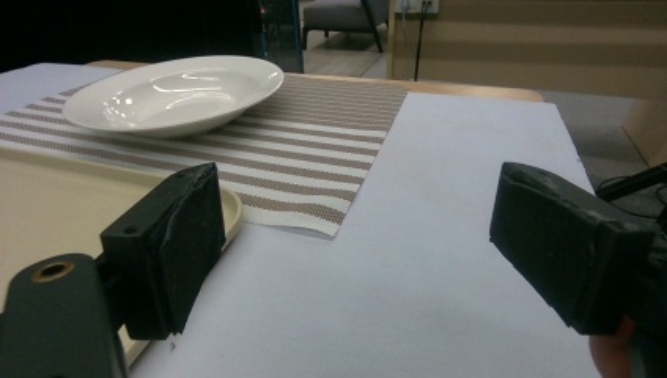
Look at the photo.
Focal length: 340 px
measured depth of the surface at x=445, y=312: 16.5 cm.
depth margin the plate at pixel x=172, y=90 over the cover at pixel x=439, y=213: 18.3 cm.
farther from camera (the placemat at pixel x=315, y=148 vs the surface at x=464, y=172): The placemat at pixel x=315, y=148.
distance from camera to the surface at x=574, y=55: 124.4 cm.
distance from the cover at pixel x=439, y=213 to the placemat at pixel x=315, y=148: 12.8 cm.
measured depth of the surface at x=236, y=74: 40.9 cm.
